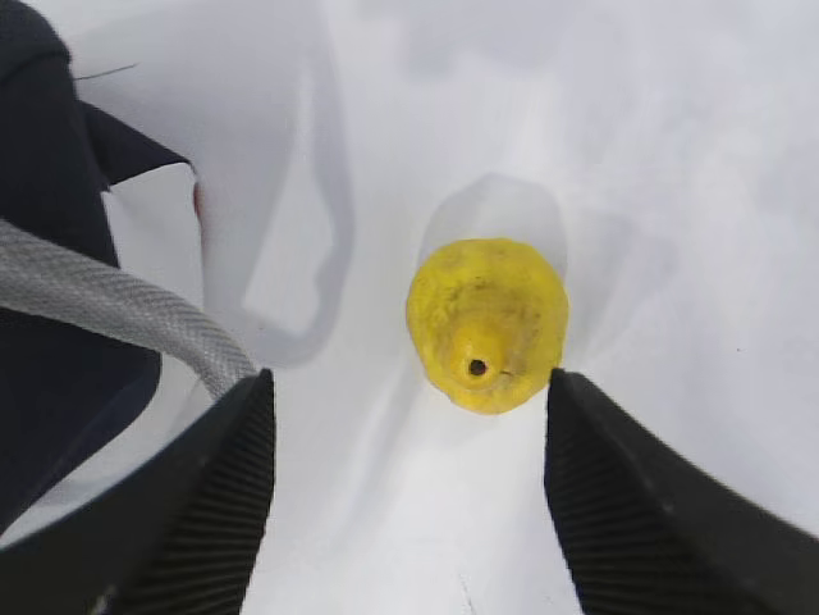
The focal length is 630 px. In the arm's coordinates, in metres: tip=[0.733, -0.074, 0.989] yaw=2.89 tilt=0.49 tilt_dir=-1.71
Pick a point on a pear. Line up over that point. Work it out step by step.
Pear: at (486, 324)
Spot straight below the gripper: (420, 368)
Error right in the picture ≈ 0.023 m
Error up in the picture ≈ 0.017 m
Picture right, in the arm's axes = (cos(yaw), sin(yaw)) = (cos(2.89), sin(2.89)) = (-0.969, 0.249)
Picture up, in the arm's axes = (-sin(yaw), cos(yaw)) = (-0.249, -0.969)
Move = error right × picture right + error up × picture up = 0.023 × (-0.969, 0.249) + 0.017 × (-0.249, -0.969) = (-0.027, -0.011) m
New position = tip + move = (0.733, -0.074) + (-0.027, -0.011) = (0.706, -0.085) m
Distance to move = √((-0.027)² + (-0.011)²) = 0.029 m
Lined up already (within 0.02 m)? 0.029 ≥ 0.02, so no
